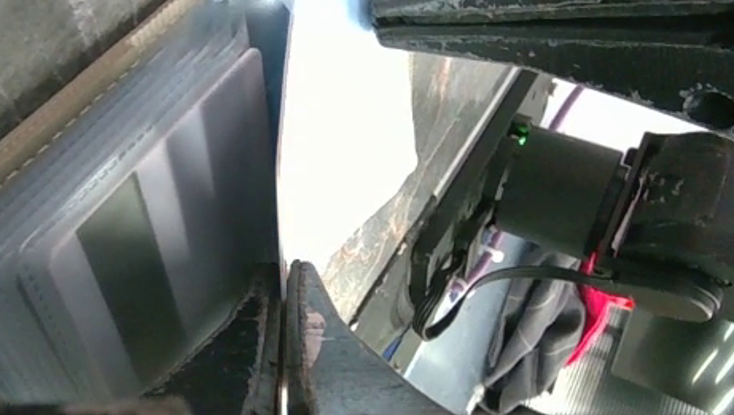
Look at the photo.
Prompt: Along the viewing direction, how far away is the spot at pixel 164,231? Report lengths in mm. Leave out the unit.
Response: 111

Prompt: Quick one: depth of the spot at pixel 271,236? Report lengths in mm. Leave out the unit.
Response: 148

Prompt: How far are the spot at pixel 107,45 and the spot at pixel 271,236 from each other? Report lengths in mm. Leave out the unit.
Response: 58

